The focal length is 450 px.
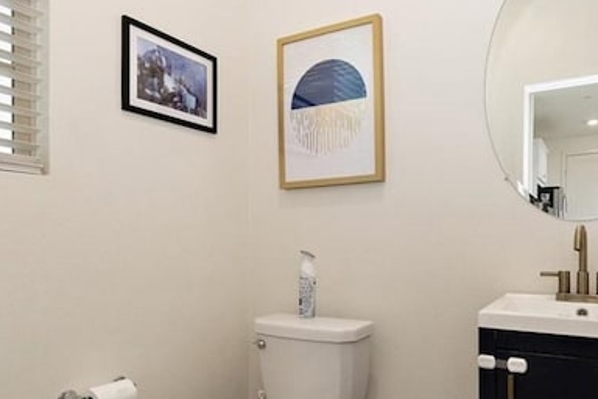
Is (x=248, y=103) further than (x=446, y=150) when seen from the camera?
Yes

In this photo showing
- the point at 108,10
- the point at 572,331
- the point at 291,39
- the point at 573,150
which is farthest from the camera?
the point at 291,39

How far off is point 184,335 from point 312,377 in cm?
53

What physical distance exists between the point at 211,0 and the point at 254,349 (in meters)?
1.50

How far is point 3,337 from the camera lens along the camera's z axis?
1.32 metres

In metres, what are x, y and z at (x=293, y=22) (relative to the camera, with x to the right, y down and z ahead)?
(-0.01, -0.75, 2.01)

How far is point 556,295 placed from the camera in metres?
1.27

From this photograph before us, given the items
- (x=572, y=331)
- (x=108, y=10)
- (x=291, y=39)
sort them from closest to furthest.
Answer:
1. (x=572, y=331)
2. (x=108, y=10)
3. (x=291, y=39)

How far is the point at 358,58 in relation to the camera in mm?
1793

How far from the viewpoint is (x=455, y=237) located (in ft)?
5.03

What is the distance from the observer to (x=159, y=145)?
1757mm

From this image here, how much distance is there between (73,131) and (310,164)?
32.5 inches

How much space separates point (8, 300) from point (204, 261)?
681mm

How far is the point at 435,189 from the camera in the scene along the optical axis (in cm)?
159

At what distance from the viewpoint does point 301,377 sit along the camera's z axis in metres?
1.59

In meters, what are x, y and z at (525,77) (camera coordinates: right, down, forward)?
(0.78, -0.42, 1.46)

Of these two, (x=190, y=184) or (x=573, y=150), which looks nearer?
(x=573, y=150)

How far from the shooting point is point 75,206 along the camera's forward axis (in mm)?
1499

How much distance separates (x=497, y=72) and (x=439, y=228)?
22.7 inches

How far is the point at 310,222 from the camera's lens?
1.90 m

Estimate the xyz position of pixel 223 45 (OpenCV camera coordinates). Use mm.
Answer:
(-304, -647, 2036)

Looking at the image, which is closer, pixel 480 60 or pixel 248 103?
pixel 480 60

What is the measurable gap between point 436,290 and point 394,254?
0.21 m
